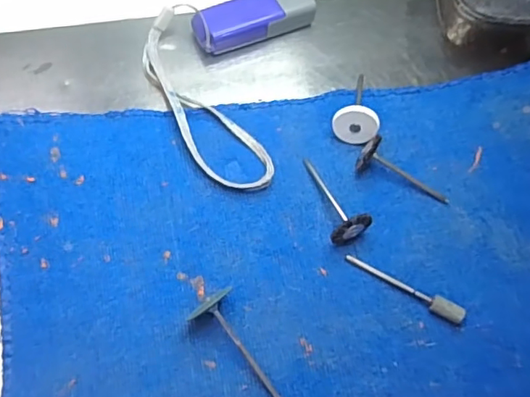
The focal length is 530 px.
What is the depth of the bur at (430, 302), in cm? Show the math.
Edge pixels: (345, 260), (465, 320)
True span ≈ 5.4 cm
Span in the image = √((465 - 345)² + (320 - 260)²) = 134 px
Distance = focal length · true span / span in the image = 530 · 5.4 / 134 = 21.4 cm
